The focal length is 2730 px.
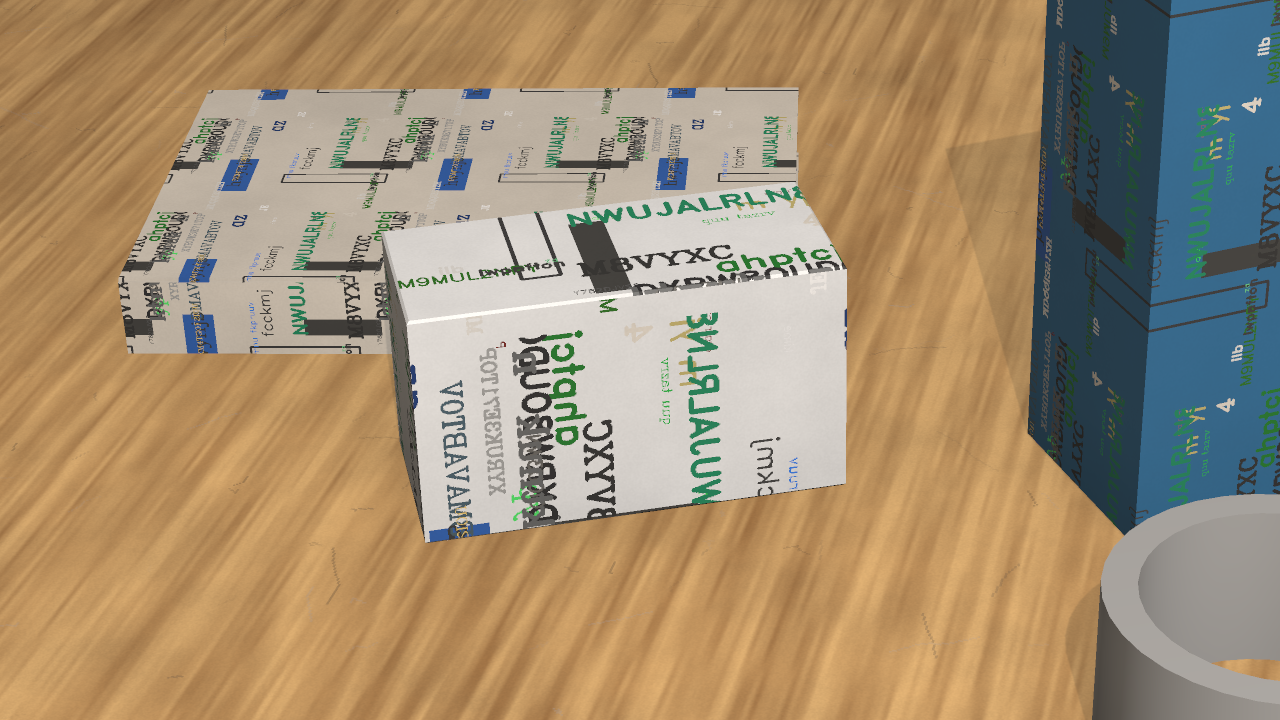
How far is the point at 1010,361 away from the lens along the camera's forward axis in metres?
0.900

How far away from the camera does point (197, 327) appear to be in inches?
36.12

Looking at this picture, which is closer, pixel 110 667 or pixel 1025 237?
pixel 110 667

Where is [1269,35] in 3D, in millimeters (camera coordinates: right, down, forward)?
(169, -87, 733)

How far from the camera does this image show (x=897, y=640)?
2.515 ft

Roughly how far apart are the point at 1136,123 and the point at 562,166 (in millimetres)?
279

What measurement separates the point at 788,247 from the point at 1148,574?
0.158 meters

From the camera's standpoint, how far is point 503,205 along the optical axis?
94.9 cm

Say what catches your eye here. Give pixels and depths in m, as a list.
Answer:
- box (617, 359): 0.799 m

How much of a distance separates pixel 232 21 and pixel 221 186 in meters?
0.224

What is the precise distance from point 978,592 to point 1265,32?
0.585ft

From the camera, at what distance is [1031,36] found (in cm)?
113.3

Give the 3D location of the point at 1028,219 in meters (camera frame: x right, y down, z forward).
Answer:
(0.141, -0.051, 0.989)

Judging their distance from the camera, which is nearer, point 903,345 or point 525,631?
point 525,631

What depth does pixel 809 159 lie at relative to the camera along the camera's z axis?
3.406 ft

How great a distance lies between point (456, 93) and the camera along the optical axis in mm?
1033

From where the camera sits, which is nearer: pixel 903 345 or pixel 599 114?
pixel 903 345

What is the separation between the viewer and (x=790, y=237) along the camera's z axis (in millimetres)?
817
